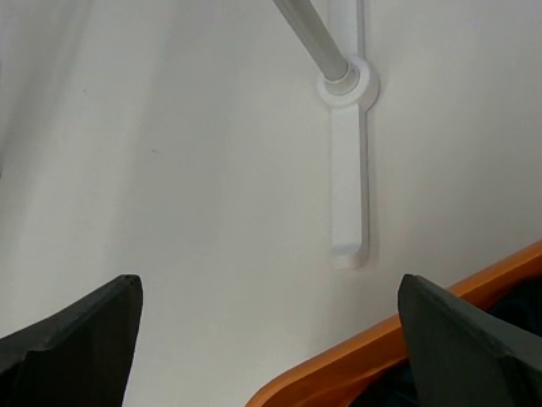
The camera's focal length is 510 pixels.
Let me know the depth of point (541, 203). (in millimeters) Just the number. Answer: 421
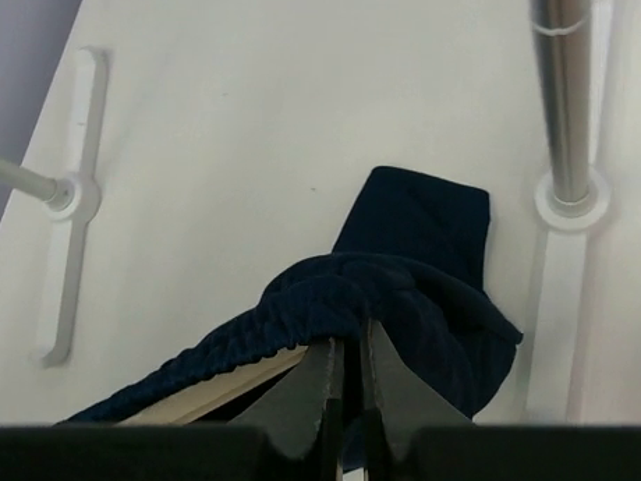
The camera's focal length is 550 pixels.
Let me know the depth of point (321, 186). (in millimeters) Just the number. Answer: 515
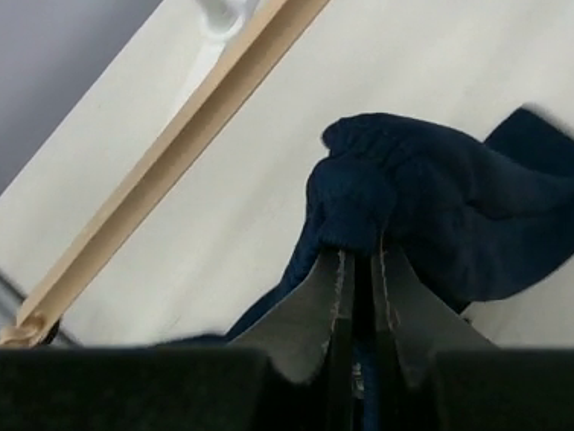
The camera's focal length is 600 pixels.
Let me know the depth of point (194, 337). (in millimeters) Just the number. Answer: 600
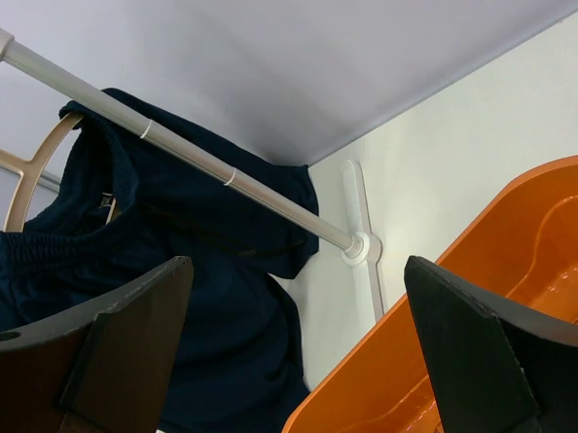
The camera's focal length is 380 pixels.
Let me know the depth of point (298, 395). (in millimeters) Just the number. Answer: 535
